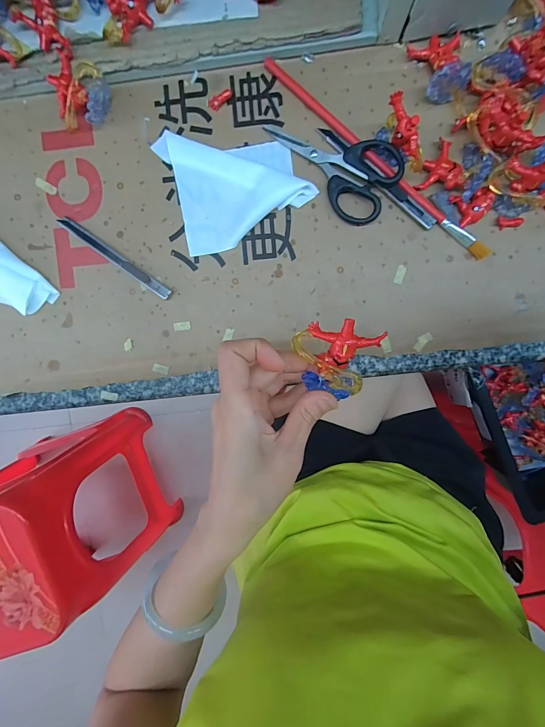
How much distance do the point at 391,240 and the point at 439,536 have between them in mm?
305

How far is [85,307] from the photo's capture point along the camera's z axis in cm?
32.4

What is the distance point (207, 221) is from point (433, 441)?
41.1cm

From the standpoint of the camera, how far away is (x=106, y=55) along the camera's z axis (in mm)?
296

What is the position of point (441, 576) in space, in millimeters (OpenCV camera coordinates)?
(150, 190, 298)

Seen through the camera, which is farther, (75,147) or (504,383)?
(504,383)

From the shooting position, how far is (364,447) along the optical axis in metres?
0.421

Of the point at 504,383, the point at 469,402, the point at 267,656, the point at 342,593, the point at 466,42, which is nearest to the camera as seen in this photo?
the point at 267,656

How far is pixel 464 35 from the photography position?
0.979 ft

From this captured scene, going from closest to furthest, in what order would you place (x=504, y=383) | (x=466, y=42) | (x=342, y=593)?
(x=342, y=593) → (x=466, y=42) → (x=504, y=383)

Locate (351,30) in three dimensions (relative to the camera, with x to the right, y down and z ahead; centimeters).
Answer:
(6.8, -28.6, 28.8)

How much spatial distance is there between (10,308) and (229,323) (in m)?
0.211

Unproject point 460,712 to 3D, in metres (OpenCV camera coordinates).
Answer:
(0.099, 0.184, 0.176)

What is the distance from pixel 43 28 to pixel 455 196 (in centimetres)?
38.0

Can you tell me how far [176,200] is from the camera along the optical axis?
31.6 centimetres

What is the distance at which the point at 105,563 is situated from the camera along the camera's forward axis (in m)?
0.770

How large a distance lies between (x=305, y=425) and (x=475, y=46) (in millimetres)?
371

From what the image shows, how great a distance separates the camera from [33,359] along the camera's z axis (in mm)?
327

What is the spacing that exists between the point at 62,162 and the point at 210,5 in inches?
7.40

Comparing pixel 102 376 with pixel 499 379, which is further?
pixel 499 379

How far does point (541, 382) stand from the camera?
1.748ft

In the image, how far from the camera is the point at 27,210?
1.049 ft

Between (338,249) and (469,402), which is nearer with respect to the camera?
(338,249)
